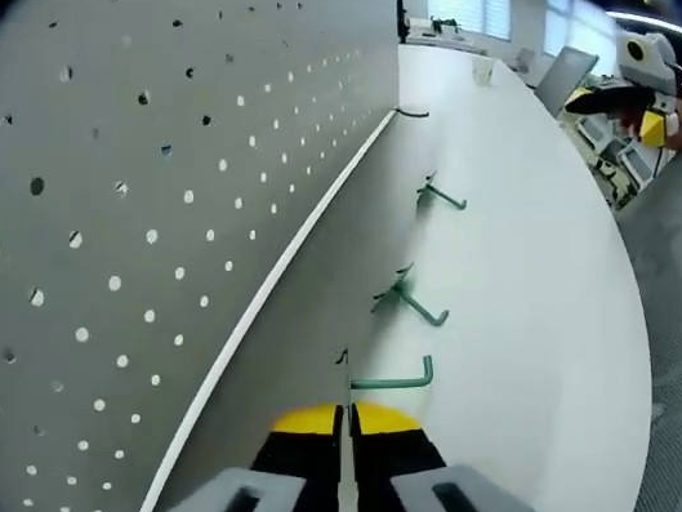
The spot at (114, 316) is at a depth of 81 mm.
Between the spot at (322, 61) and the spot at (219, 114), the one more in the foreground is the spot at (219, 114).
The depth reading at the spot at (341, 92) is 219 mm.
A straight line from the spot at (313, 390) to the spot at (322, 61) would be 235 mm long.
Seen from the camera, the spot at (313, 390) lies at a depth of 147 mm.
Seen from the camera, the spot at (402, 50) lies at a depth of 1070 mm.
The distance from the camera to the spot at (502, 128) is 372 mm.
